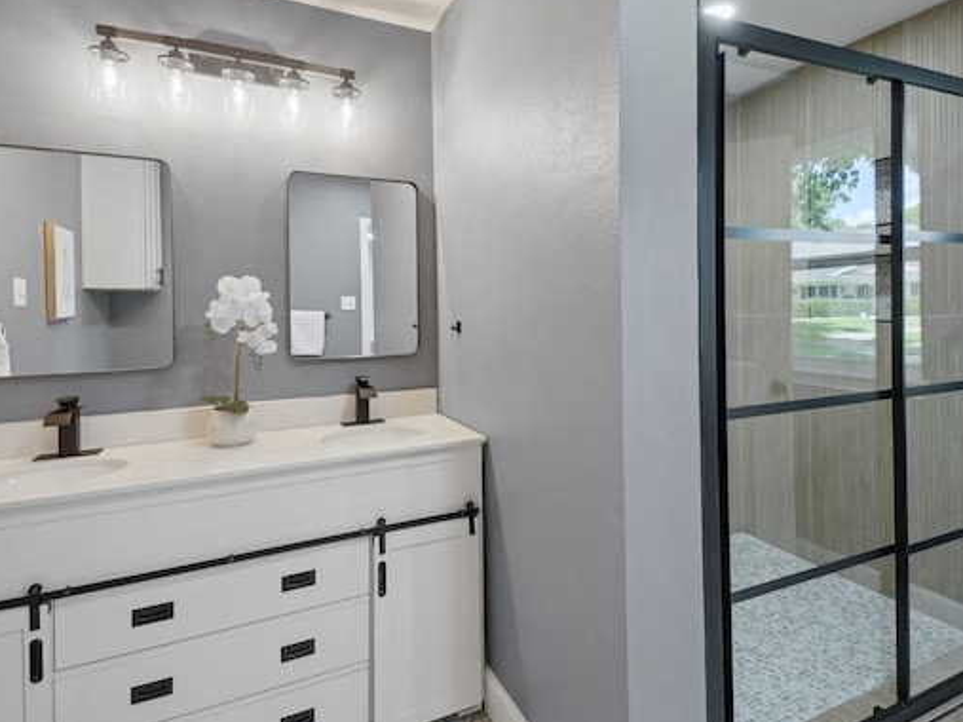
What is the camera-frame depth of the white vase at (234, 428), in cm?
175.3
